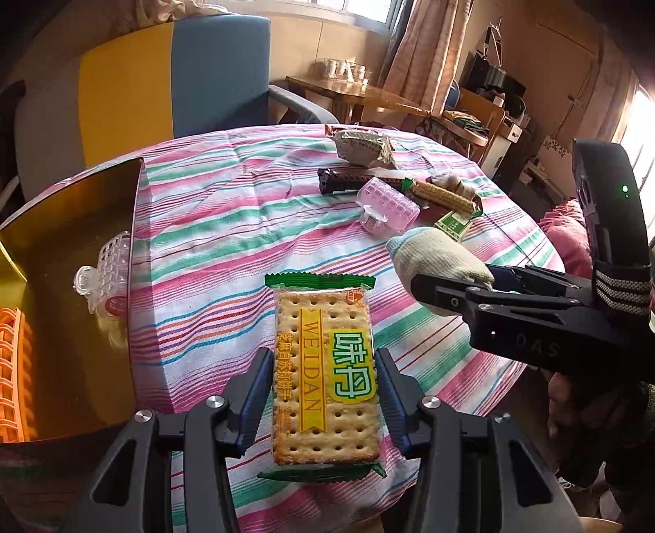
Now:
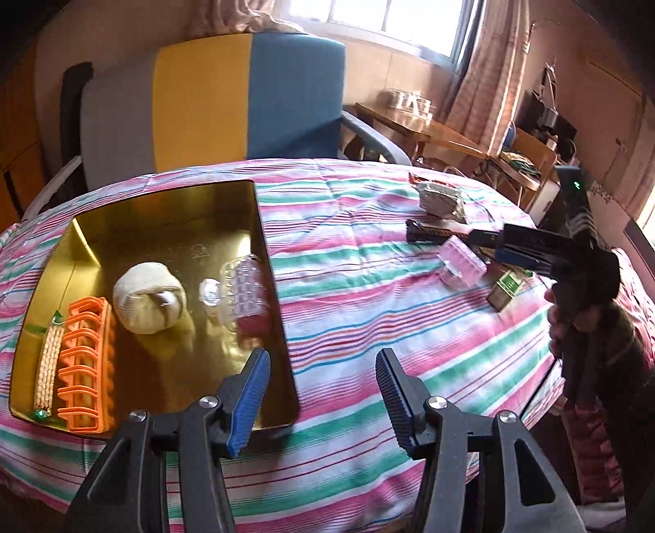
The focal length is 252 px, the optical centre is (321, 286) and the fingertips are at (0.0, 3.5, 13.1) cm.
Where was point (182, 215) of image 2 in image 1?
[83, 209]
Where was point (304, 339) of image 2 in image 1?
[184, 318]
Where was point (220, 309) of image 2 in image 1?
[91, 295]
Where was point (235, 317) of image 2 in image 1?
[99, 301]
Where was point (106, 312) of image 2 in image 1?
[19, 321]
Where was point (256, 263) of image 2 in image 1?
[128, 239]
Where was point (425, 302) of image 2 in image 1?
[339, 256]
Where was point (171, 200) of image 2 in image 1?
[72, 196]
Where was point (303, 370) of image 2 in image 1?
[181, 356]
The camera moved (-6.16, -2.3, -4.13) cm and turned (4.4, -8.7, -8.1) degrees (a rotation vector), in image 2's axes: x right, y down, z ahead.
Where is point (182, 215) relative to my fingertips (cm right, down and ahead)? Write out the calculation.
Same point in image 1: (83, 209)
Lens distortion: too large to triangulate
Depth by eye ≈ 28.1 cm
Right of the camera ≈ -18.1 cm
Down from the camera ≈ -9.2 cm
Offset = (right, down, depth) - fingertips = (-18.1, -9.2, 28.1) - (0.0, 3.5, 13.1) = (-18.1, -12.7, 15.0) cm
Would closing now pinch that exact spot? no
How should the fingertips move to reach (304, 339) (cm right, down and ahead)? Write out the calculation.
Same point in image 1: (184, 318)
Lens distortion: too large to triangulate
Depth by eye ≈ 21.5 cm
Right of the camera = (x - centre x) × depth / focal length = (304 - 321) × 21.5 / 252 = -1.5 cm
Down from the camera = (y - centre y) × depth / focal length = (339 - 286) × 21.5 / 252 = 4.5 cm
Offset = (right, down, depth) - fingertips = (-1.5, 4.5, 21.5) - (0.0, 3.5, 13.1) = (-1.5, 1.0, 8.4) cm
Would closing now pinch that exact spot? no
